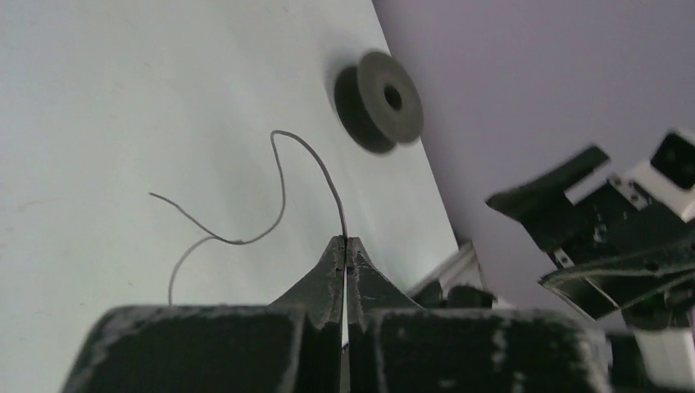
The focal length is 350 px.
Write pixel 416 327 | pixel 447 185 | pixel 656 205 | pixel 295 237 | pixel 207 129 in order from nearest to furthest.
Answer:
pixel 416 327
pixel 656 205
pixel 207 129
pixel 295 237
pixel 447 185

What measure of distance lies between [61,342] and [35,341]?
0.061ft

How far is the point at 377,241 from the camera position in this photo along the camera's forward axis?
660mm

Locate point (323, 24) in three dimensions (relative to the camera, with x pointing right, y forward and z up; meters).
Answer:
(-0.054, 0.705, 0.346)

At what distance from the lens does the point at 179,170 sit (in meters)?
0.433

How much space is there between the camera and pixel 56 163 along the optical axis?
349 millimetres

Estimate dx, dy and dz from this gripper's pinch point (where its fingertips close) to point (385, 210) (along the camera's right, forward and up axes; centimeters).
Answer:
(7.2, 55.1, -0.9)

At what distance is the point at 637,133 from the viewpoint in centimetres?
64.7

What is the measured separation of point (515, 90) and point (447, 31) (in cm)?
21.2

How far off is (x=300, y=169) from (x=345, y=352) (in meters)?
0.530

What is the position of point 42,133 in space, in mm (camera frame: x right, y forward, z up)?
(-306, 347, 64)

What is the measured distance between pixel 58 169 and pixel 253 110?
25.8 cm

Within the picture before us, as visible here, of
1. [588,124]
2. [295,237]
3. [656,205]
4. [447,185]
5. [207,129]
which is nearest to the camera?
[656,205]

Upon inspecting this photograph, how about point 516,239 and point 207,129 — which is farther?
point 516,239

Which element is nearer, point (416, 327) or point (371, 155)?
point (416, 327)

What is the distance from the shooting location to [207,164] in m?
0.461

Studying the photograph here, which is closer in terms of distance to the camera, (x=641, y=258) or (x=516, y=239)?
(x=641, y=258)

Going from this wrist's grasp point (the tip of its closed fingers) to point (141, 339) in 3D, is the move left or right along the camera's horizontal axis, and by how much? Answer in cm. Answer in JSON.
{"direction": "left", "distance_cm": 1.8}

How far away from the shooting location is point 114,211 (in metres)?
0.374

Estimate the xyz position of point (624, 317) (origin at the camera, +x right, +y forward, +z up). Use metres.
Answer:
(0.312, 0.397, -0.137)

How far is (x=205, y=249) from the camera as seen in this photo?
1.420 ft

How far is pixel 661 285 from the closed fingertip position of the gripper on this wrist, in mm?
274

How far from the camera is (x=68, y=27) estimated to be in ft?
1.267

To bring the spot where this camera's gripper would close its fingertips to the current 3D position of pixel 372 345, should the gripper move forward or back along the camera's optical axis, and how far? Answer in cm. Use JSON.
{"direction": "back", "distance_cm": 10.8}

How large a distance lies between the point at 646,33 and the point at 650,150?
0.673 ft

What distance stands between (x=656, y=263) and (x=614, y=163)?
518mm

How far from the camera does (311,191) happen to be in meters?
0.576
